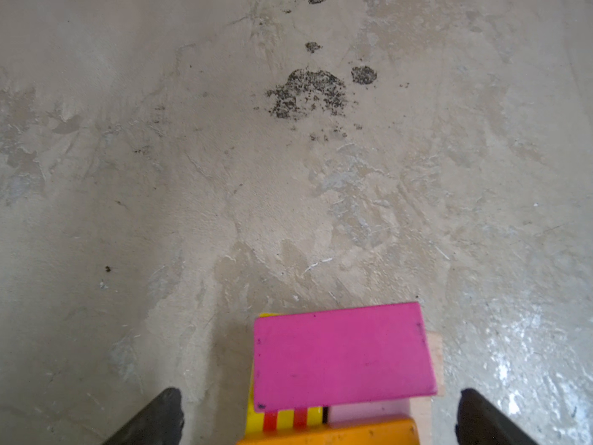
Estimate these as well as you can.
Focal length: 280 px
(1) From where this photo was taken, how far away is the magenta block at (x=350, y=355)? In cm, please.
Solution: 9.8cm
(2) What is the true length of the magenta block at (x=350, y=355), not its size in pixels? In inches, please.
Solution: 2.4in
